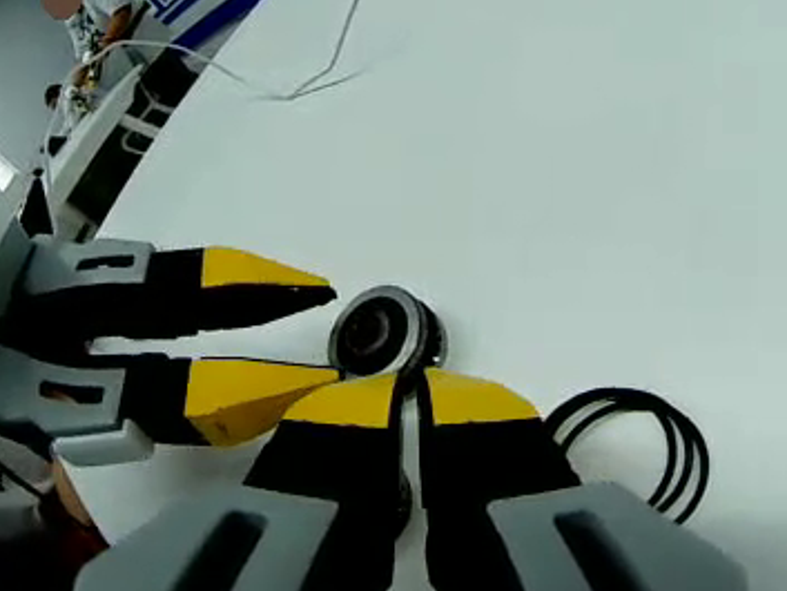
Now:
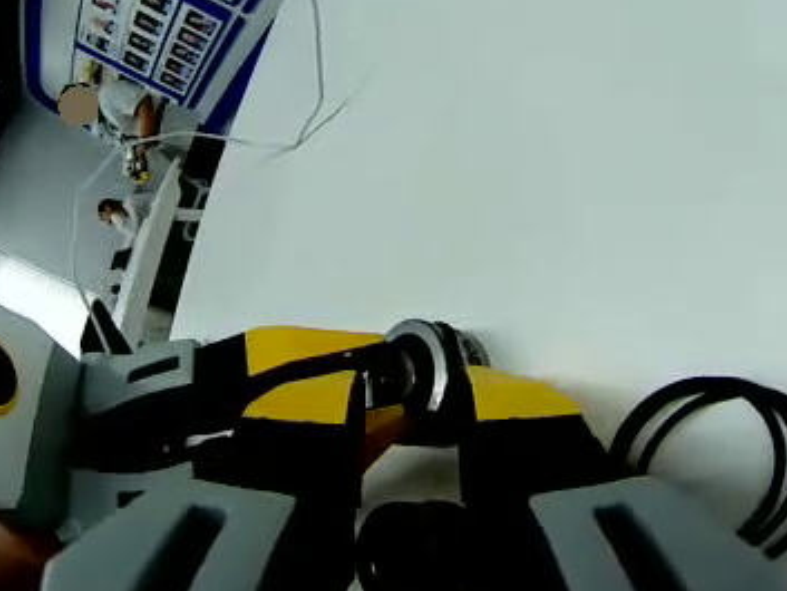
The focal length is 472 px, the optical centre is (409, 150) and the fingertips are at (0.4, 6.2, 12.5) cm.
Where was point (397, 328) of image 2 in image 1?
[375, 290]
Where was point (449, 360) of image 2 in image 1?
[420, 328]
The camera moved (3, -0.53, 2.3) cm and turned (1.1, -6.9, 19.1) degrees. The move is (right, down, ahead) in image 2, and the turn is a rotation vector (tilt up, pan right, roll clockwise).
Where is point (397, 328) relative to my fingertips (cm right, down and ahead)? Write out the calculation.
Same point in image 1: (375, 290)
Lens distortion: small
With the camera's turn undone = (375, 290) rotated by (-1.1, 6.9, -19.1) degrees = (481, 294)
Parallax in x = 481 - 397 = 84 px
Pixels from centre = 481 - 409 = 72 px
Depth = (focal length × move right - pixels from centre × move ahead) / parallax = (472 × 3 - 72 × 2.3) / 84 = (1416 - 165.6) / 84 = 1250.4 / 84 = 14.9 cm
Right of the camera ≈ -0.4 cm
Down from the camera ≈ 6.0 cm
Offset = (right, down, depth) - fingertips = (-0.4, 6.0, 14.9) - (0.4, 6.2, 12.5) = (-0.8, -0.2, 2.4) cm
Is that point where the fingertips would close? no
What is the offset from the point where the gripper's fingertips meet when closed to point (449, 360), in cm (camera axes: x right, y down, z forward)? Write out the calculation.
Same point in image 1: (420, 328)
Lens distortion: large, but it has little effect on this depth
With the camera's turn undone = (420, 328) rotated by (-1.1, 6.9, -19.1) degrees = (538, 318)
Parallax in x = 538 - 449 = 89 px
Pixels from centre = 538 - 409 = 129 px
Depth = (focal length × move right - pixels from centre × move ahead) / parallax = (472 × 3 - 129 × 2.3) / 89 = (1416 - 296.7) / 89 = 1119.3 / 89 = 12.6 cm
Right of the camera ≈ 1.1 cm
Down from the camera ≈ 6.1 cm
Offset = (right, down, depth) - fingertips = (1.1, 6.1, 12.6) - (0.4, 6.2, 12.5) = (0.7, -0.1, 0.1) cm
Is that point where the fingertips would close? yes
